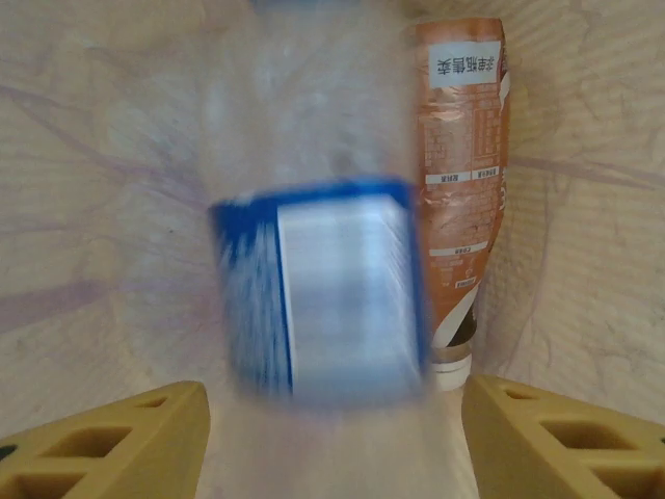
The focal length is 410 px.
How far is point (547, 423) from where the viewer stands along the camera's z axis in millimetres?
70

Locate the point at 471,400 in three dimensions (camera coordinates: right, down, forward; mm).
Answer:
(32, 34, 89)

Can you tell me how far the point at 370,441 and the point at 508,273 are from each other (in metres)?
0.128

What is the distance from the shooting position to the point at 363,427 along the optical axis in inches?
9.45

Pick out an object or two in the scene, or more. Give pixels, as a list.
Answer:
- blue label (322, 301)
- brown-labelled bottle (460, 187)

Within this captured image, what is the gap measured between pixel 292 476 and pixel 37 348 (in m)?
0.161

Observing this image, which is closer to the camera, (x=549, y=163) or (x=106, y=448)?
(x=106, y=448)

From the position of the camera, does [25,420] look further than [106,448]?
Yes

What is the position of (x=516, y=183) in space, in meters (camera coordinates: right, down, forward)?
(0.102, -0.034, 0.219)

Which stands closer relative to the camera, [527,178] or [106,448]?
[106,448]

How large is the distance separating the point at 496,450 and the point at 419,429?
0.601 ft

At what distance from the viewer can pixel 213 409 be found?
0.230 m

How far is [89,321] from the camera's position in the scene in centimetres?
21.4

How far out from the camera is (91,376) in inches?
8.64

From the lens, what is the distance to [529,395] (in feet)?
0.258

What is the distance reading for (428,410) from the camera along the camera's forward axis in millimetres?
240

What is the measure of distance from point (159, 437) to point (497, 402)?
0.202 feet

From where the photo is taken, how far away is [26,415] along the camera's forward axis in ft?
0.726
